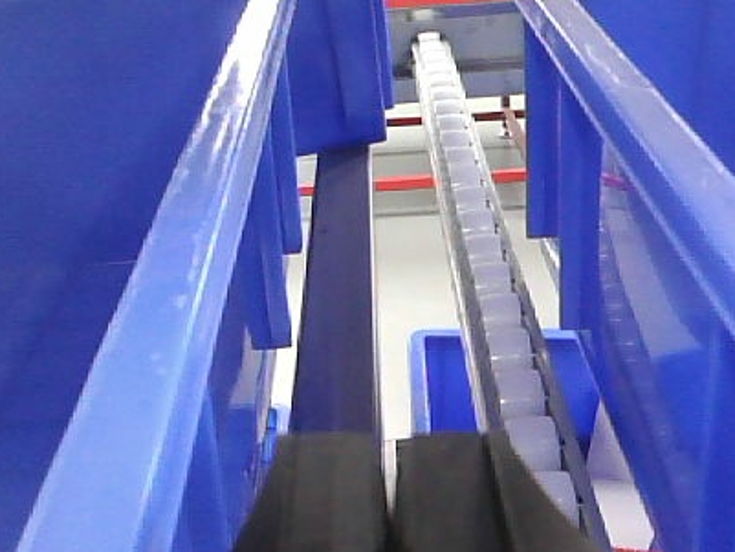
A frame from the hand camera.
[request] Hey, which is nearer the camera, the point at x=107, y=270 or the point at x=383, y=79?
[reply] the point at x=107, y=270
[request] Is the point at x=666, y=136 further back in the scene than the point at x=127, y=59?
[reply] nope
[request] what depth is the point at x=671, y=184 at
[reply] 22.6 cm
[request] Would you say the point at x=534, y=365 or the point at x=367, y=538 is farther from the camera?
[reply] the point at x=534, y=365
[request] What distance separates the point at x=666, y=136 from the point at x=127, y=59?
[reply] 34.0 cm
